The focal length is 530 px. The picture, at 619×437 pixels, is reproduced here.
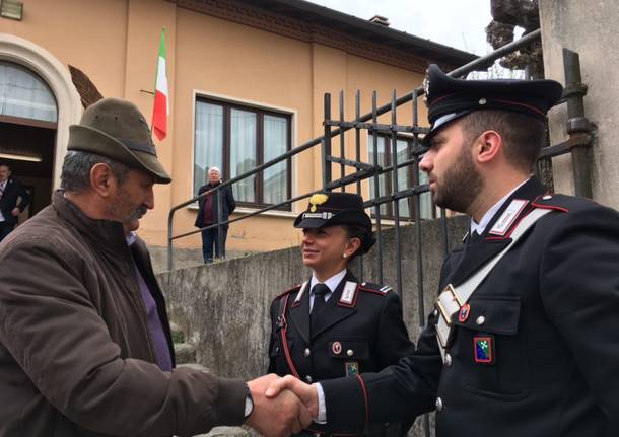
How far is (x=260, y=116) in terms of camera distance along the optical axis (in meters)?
9.88

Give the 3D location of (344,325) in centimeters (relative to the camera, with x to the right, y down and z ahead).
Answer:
(16, 50, 249)

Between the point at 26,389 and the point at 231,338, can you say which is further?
the point at 231,338

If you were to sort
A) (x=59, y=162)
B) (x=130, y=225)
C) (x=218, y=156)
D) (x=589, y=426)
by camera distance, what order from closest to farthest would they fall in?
(x=589, y=426) < (x=130, y=225) < (x=59, y=162) < (x=218, y=156)

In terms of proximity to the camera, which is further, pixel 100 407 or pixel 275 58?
pixel 275 58

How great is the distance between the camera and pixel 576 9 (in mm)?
2297

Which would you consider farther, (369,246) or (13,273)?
(369,246)

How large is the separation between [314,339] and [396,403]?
0.67 meters

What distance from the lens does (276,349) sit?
108 inches

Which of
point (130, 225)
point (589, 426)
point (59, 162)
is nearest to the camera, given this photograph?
point (589, 426)

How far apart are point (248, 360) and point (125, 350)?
3.18 m

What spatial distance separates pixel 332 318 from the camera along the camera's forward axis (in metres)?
2.54

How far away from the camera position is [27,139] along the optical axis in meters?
10.4

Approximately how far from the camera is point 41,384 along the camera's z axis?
55.5 inches

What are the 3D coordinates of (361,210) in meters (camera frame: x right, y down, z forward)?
(0.28, -0.04, 2.87)

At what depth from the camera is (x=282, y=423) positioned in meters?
1.93

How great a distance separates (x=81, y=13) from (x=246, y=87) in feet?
9.36

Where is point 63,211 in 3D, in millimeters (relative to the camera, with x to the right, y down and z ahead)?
(-812, -23, 1757)

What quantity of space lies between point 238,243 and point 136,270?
7001 millimetres

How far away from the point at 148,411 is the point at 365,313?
1.25 meters

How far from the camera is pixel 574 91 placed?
2.21 m

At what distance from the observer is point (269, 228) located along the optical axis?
935cm

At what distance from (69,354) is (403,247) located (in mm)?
2150
